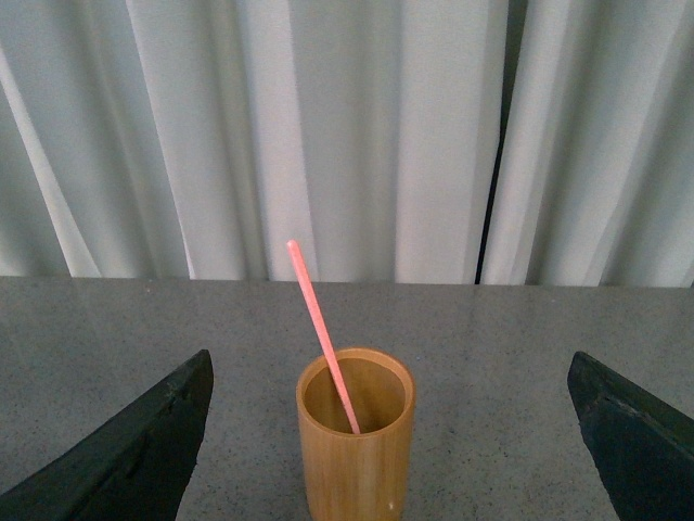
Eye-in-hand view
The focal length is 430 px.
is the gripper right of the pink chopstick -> Yep
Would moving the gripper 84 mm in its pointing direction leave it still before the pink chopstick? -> Yep
